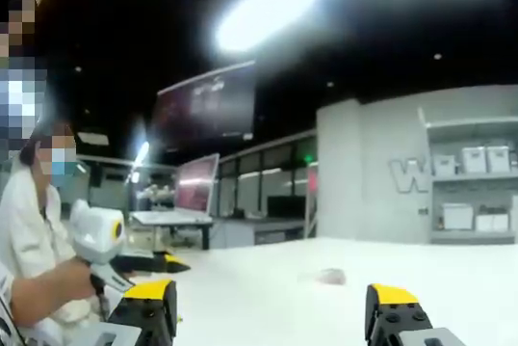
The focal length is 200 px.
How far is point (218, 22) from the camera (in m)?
1.628
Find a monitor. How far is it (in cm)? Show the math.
Pixel: (195, 175)
Edges: (190, 209), (198, 159)
Span in the image = √((198 - 190)² + (209 - 159)²) = 51 px
Real span ≈ 21.5 cm
Distance = focal length · real span / span in the image = 200 · 21.5 / 51 = 84.3 cm
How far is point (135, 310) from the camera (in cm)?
6.6
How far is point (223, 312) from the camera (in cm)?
31.4
